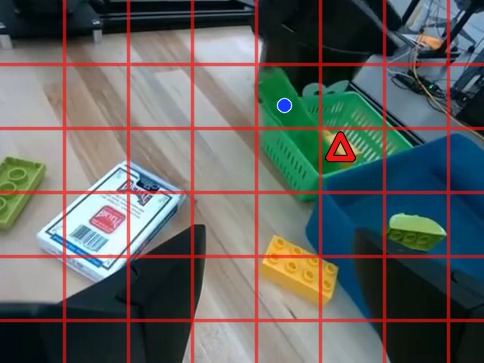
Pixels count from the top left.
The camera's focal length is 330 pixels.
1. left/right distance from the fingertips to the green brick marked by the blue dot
To be in line with the green brick marked by the blue dot, the fingertips should slide 1.0 inches to the right.
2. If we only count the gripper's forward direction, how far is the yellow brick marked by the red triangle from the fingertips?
Depth-wise, along the approach, the yellow brick marked by the red triangle lies in front of the fingers by 10.8 inches.
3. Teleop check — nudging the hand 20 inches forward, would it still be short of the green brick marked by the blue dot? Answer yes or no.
no
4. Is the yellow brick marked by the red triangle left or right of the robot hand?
Relative to my fingers, the yellow brick marked by the red triangle is on my right.
